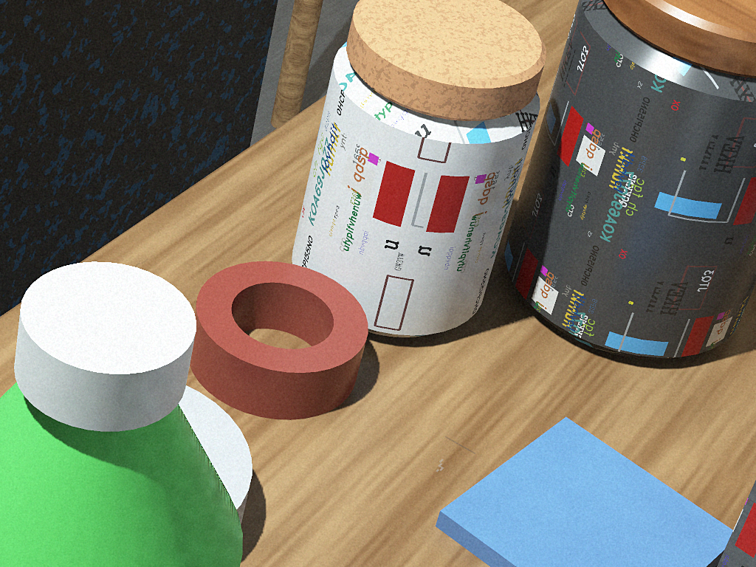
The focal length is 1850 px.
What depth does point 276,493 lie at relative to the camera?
1.753ft

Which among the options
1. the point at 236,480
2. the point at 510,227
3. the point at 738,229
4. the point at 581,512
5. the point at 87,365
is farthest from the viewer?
the point at 510,227

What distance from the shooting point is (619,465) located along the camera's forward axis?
56.5 cm

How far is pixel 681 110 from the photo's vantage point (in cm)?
55.6

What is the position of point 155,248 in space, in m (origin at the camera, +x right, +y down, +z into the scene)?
(-0.074, -0.012, 0.614)

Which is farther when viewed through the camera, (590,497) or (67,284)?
(590,497)

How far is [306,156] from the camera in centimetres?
67.6

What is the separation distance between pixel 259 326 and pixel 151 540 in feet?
0.880

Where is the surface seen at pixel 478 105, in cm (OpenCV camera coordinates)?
(3.0, -5.2, 54.6)

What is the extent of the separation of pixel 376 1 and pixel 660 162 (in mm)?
100

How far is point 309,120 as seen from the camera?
27.36 inches

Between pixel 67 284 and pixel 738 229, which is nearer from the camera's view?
pixel 67 284

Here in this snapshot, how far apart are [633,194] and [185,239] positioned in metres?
0.151

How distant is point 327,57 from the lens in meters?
2.053

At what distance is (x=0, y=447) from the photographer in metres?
0.323

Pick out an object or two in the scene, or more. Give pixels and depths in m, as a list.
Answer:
- jar [420,158]: 0.553 m

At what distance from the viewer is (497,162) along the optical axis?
56.2 centimetres

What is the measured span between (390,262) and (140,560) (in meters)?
0.263
